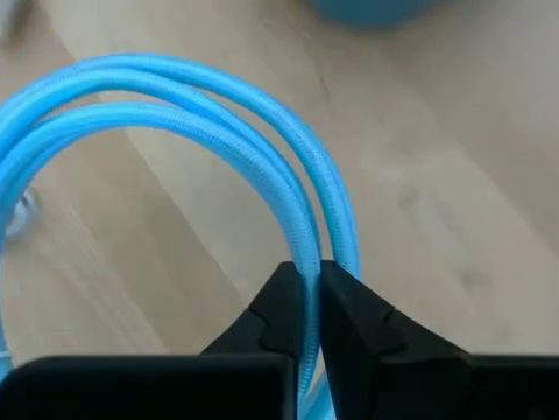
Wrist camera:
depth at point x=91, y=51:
22.6 cm.
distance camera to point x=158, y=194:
21.0 cm.
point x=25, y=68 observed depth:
22.7 cm.
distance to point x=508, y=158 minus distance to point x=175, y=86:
10.0 cm.
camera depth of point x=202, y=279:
20.1 cm.
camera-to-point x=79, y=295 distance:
20.3 cm.
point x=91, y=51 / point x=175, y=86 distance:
16.4 cm.
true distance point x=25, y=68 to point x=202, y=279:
17.3 cm.
